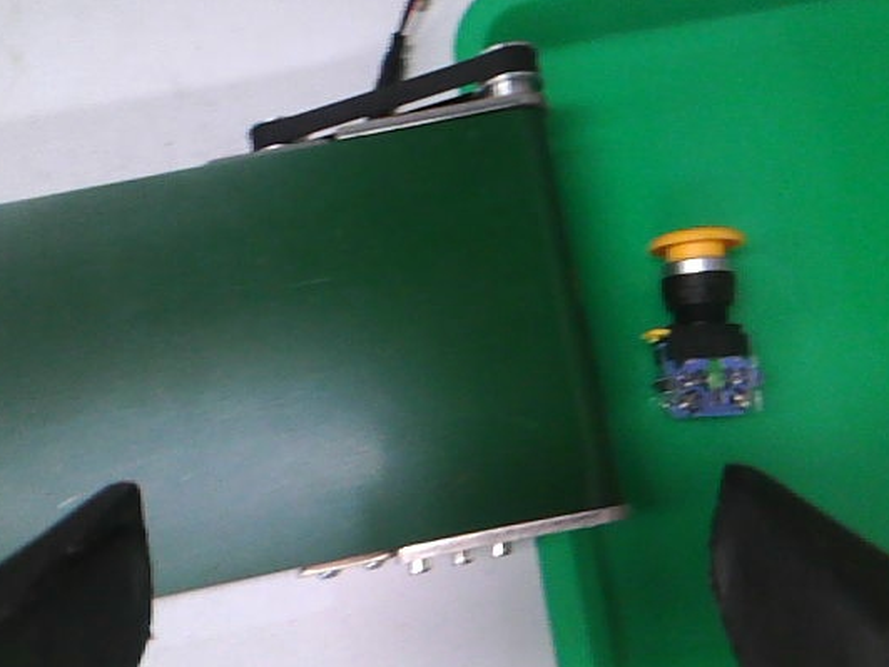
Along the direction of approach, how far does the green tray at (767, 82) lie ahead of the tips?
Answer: I'd say 29.5 centimeters.
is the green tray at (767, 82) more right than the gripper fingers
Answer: Yep.
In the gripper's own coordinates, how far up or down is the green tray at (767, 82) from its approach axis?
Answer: It's 3.7 centimeters up in the gripper's frame.
